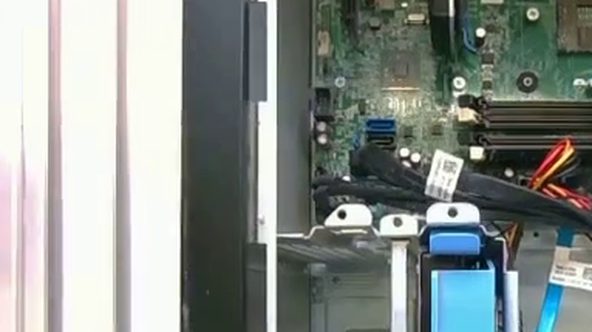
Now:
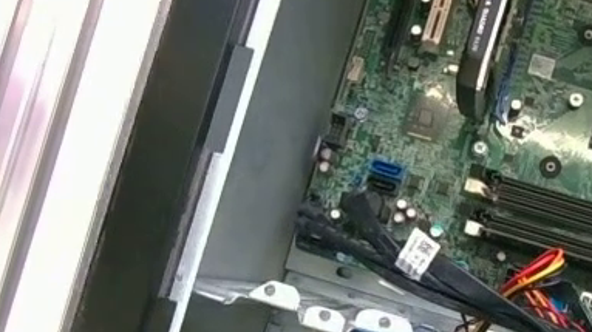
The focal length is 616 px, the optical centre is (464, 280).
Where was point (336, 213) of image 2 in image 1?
[347, 177]
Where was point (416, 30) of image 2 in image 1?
out of view
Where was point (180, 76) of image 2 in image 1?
[210, 40]
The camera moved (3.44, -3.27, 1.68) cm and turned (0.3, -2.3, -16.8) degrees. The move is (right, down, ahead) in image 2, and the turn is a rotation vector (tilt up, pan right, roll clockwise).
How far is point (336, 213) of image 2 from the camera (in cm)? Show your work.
Match in image 1: (347, 177)
Lens distortion: small
Corrected for the turn = (347, 177) rotated by (-0.3, 2.3, 16.8) degrees = (406, 155)
Disparity in x = 406 − 336 = 70 px
Pixels from centre = 406 − 464 = -58 px
Depth = (focal length × move right − pixels from centre × move ahead) ÷ disparity = (616 × 3.44 − (-58) × 1.68) ÷ 70 = (2119.04 − (-97.44)) ÷ 70 = 2216.48 ÷ 70 = 31.7 cm
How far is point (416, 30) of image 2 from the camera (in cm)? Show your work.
Match in image 1: out of view, so can't triangulate
Depth by eye ≈ 31.9 cm
